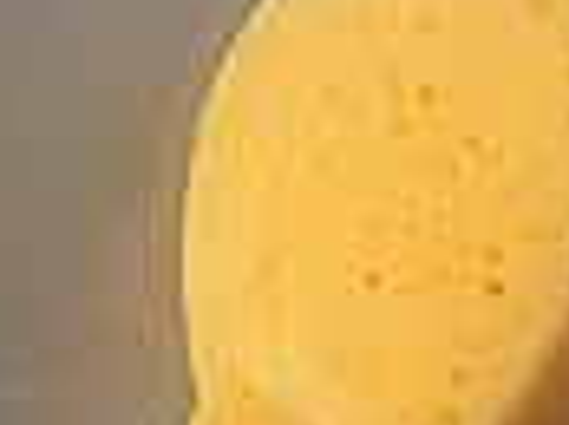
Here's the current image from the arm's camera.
Point (9, 225) is at a depth of 19.3 centimetres.
Point (62, 277) is at a depth of 20.8 centimetres.
Point (101, 225) is at a depth of 20.5 centimetres.
